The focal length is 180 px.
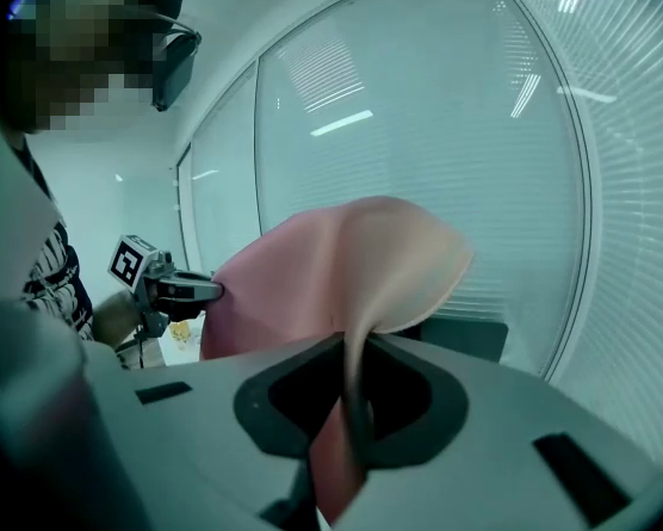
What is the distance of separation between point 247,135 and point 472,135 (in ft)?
3.499

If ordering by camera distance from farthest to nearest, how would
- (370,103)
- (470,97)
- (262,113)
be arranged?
(262,113)
(370,103)
(470,97)

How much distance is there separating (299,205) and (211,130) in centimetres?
126.9

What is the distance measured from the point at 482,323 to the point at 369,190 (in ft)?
1.679

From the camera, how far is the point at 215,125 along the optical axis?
1.066 meters

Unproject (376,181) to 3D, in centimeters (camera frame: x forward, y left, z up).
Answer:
(50.1, -13.3, 25.4)

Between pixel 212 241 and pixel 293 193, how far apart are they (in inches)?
42.45

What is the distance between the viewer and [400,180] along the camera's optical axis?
458mm

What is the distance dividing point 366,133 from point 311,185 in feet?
0.915

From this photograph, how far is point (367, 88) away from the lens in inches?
16.53

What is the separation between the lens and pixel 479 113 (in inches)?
10.74

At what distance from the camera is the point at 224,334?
0.258 meters

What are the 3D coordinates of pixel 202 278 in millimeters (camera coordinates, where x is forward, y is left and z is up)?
(307, 243, -28)

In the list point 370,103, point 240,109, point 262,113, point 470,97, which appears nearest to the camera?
point 470,97

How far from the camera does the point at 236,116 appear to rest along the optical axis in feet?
2.851

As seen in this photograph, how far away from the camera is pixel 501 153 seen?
278mm

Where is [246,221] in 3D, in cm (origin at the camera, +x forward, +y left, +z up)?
(98.8, 49.8, 24.7)

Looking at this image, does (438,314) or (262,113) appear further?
(262,113)

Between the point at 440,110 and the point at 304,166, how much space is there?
0.512 metres

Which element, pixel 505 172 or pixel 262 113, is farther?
pixel 262 113

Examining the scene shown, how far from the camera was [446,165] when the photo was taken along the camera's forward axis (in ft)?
1.219

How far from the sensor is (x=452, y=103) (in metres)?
0.303
